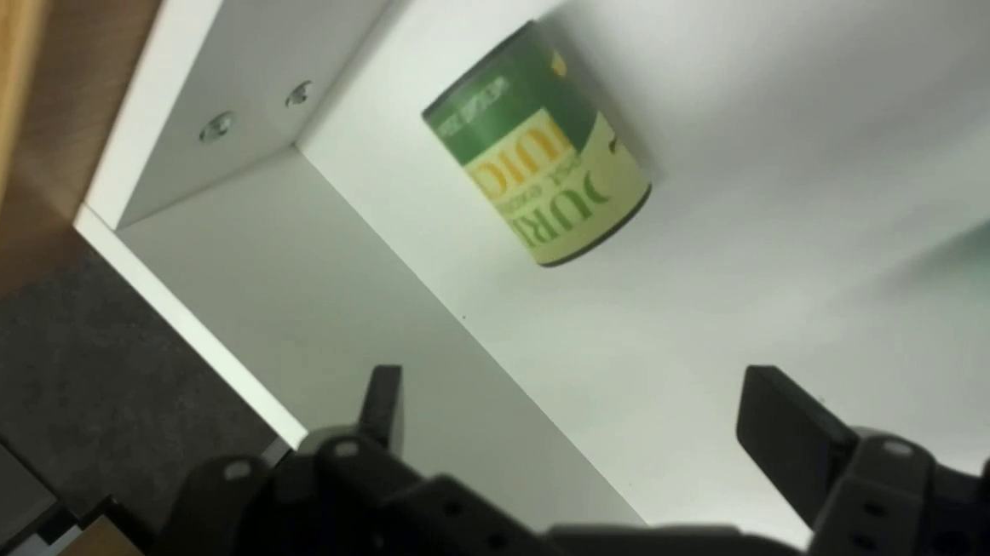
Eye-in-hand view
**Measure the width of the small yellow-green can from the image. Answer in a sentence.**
To fit around the small yellow-green can, the fingers should spread 4.0 cm.

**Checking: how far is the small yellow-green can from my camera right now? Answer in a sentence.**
The camera sees the small yellow-green can at a depth of 17.3 cm.

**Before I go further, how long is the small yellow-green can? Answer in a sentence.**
Based on the photo, the length of the small yellow-green can is estimated at 6.1 cm.

